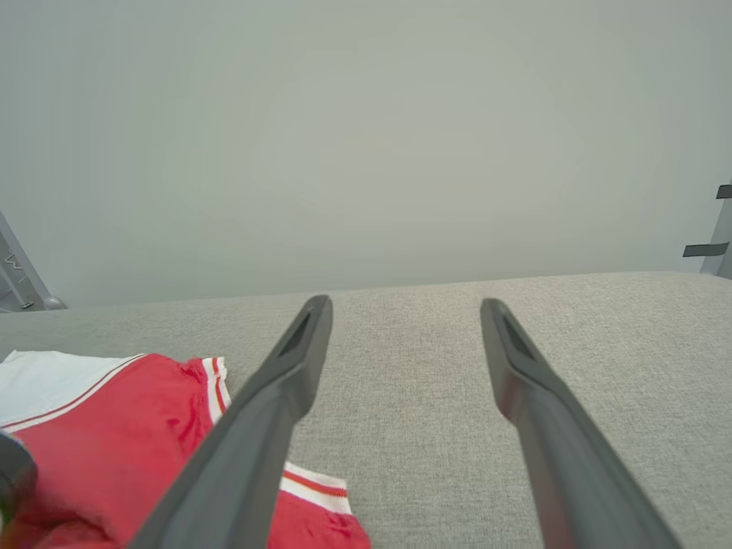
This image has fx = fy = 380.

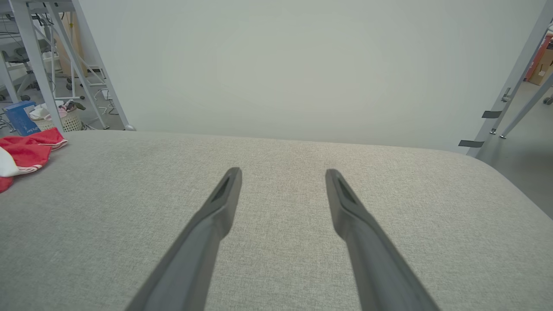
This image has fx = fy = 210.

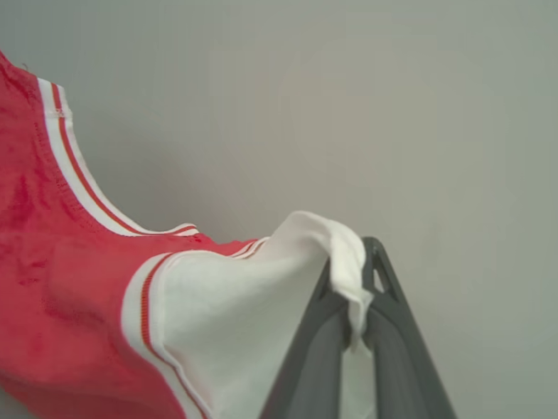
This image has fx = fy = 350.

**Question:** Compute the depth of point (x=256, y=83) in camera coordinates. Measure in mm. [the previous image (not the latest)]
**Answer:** 621

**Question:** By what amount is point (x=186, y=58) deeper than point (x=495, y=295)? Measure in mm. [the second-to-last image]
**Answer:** 423

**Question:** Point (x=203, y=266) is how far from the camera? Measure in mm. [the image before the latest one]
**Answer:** 64

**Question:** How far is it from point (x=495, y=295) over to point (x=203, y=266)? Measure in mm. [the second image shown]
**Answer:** 301

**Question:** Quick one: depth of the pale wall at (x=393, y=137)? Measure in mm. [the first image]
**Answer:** 510

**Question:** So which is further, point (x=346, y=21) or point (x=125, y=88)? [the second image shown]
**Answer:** point (x=125, y=88)

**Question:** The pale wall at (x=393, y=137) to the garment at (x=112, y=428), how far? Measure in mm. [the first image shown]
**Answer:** 438

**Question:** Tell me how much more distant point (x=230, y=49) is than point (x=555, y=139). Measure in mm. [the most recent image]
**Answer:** 91

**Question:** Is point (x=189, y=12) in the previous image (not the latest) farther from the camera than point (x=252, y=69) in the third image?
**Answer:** Yes

